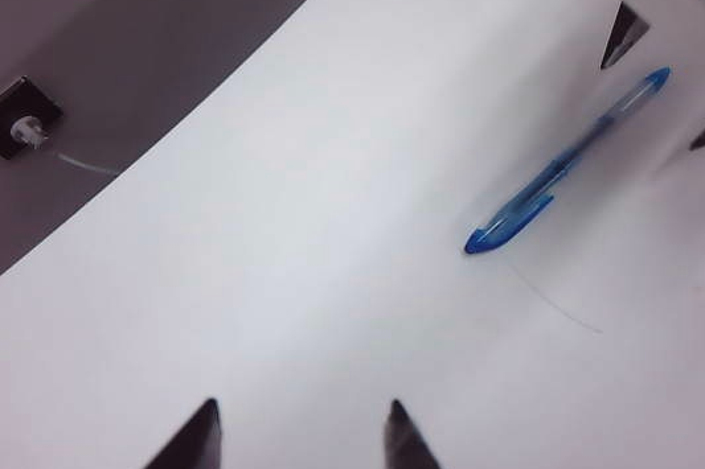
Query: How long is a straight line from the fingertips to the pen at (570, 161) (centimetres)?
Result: Something like 25.8 centimetres.
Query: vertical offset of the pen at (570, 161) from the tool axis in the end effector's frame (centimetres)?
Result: It's 6.5 centimetres down.
